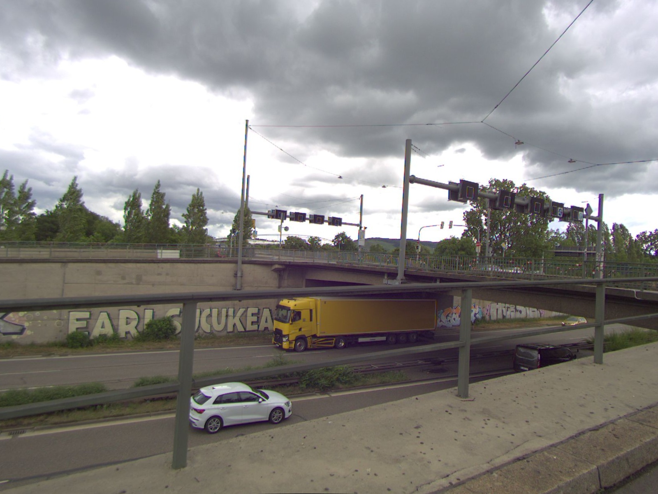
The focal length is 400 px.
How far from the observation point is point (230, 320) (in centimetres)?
3466

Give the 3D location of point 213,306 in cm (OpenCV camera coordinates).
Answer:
(-982, 481, 3385)

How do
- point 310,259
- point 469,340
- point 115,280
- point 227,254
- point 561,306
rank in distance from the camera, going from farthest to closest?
1. point 227,254
2. point 469,340
3. point 310,259
4. point 115,280
5. point 561,306

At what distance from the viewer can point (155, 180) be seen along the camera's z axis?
47.7 m

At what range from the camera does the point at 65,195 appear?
121 feet

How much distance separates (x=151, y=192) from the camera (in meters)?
47.1

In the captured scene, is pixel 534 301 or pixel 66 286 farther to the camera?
pixel 66 286

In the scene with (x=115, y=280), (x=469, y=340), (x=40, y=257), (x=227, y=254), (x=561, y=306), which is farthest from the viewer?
(x=227, y=254)

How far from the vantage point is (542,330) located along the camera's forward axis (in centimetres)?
4878

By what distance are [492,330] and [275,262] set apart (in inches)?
1047

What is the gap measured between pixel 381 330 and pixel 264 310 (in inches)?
422

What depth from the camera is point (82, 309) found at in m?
28.6

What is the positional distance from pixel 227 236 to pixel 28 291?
2217 centimetres

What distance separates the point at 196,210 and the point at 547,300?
1396 inches

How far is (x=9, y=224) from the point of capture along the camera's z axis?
1356 inches

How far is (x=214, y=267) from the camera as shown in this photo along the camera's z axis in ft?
111

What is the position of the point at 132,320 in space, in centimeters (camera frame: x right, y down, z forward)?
(-1512, 545, 3035)

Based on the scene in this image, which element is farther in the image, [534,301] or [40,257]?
[40,257]

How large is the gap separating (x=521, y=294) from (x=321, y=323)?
52.6 feet

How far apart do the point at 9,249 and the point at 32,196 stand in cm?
1235

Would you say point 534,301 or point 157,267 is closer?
point 534,301

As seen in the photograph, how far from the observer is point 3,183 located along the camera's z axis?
3471 cm

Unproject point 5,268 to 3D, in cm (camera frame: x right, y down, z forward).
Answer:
(-2169, 137, 2613)
